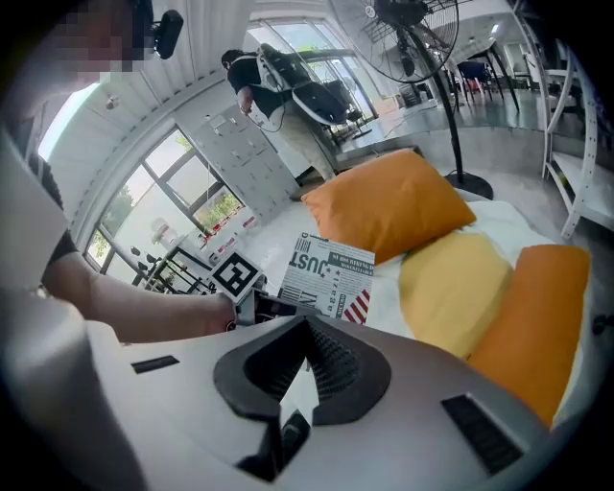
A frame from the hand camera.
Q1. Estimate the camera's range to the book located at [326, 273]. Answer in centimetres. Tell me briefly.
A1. The depth is 27 centimeters.

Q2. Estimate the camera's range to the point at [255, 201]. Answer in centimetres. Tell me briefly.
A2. The depth is 228 centimeters.

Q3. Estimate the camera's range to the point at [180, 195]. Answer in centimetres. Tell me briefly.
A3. The depth is 228 centimeters.

